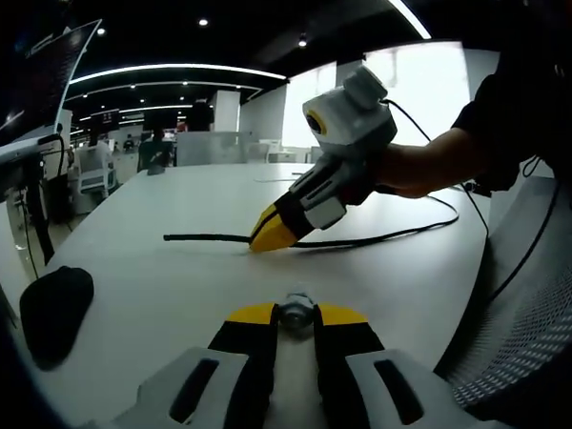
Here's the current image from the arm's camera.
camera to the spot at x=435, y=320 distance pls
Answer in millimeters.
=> The depth is 112 mm.
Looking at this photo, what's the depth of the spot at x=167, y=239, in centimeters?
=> The camera is 20 cm from the spot at x=167, y=239.
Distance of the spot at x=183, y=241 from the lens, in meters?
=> Somewhere near 0.22 m.
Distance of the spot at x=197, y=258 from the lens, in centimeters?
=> Approximately 19 cm.
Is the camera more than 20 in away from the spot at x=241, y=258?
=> Nope
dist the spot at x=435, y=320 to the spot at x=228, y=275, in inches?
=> approx 7 in
